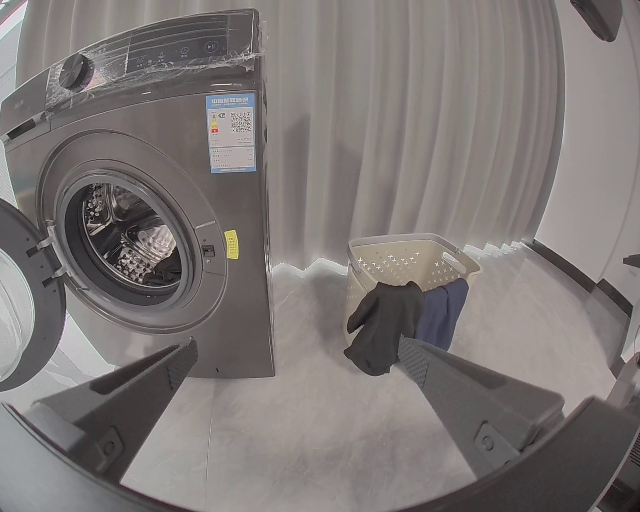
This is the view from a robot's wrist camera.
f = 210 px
### What's the distance to the spot at pixel x=293, y=249 from the camera position?
It's about 1.031 m away.

### What's farther from the viewpoint: the spot at pixel x=403, y=167 or the spot at pixel x=272, y=366?
That would be the spot at pixel x=403, y=167.

### depth from camera for the drum seen at x=129, y=244
Around 0.565 m.

### How far is the spot at pixel x=436, y=163 from where the picture was taken?
Looks like 0.914 m.

### Please estimate how far the drum seen at x=129, y=244 lies from the spot at pixel x=272, y=366.
Around 0.622 m.

### Pick the farther one: the spot at pixel x=195, y=253 or the spot at pixel x=310, y=206.
It's the spot at pixel x=310, y=206.

### is the spot at pixel x=119, y=240 further away than 0.22 m from cam
yes

